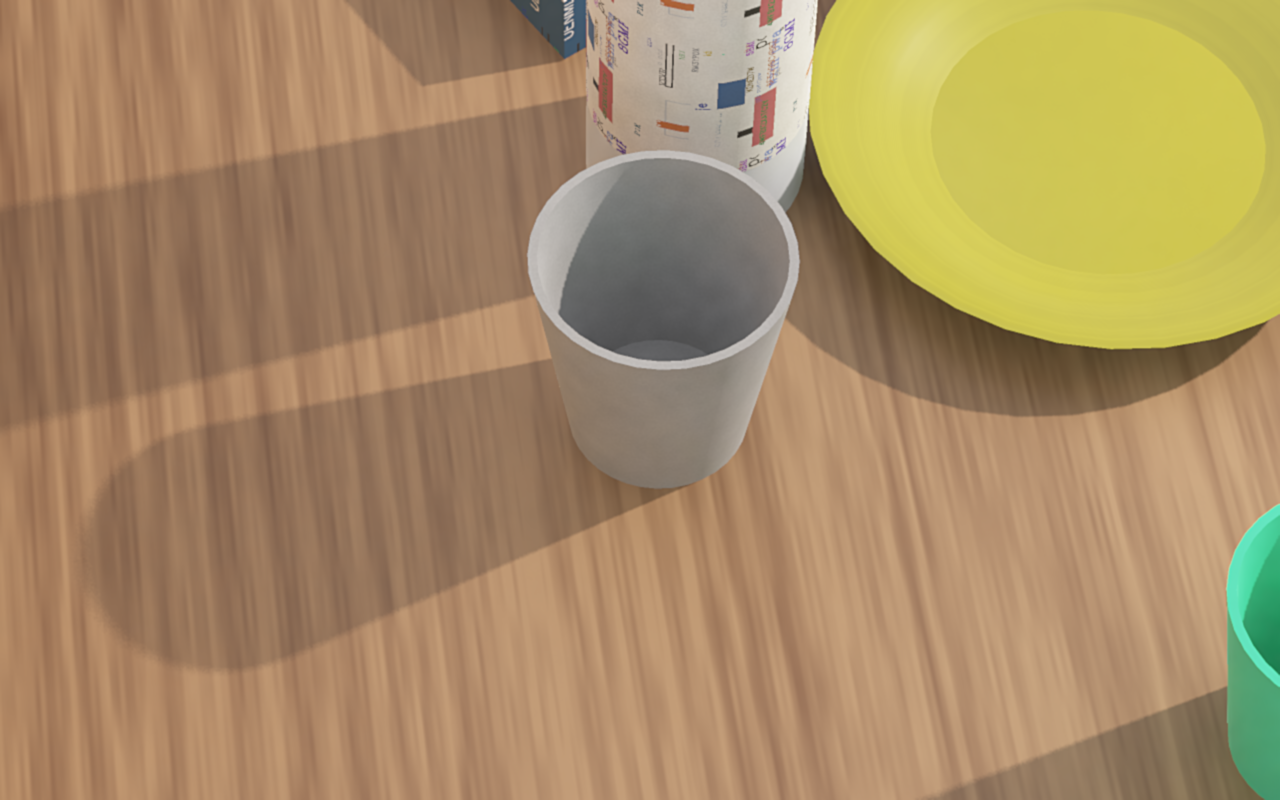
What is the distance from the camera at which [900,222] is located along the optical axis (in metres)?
1.32

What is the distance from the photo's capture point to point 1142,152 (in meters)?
1.35

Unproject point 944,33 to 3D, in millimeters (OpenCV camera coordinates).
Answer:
(108, -130, 1375)

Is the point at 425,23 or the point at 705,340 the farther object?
the point at 425,23

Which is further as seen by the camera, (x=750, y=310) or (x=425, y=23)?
(x=425, y=23)

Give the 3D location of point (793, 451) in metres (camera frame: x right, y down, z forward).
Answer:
(0.051, 0.017, 1.284)

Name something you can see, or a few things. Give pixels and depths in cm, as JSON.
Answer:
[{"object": "cup", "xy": [661, 297], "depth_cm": 128.9}]

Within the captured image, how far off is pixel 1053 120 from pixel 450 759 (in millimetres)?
327

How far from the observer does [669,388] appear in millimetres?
1208

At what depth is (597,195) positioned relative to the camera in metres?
1.25

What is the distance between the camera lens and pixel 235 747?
121.8 centimetres

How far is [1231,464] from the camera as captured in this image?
4.211 feet

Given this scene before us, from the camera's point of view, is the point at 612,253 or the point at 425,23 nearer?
the point at 612,253

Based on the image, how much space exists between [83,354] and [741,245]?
0.746ft

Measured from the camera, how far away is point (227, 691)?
48.40 inches

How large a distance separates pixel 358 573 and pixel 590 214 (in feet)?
0.45

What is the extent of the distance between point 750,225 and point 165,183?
0.22 meters

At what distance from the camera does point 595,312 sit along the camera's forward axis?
50.45 inches
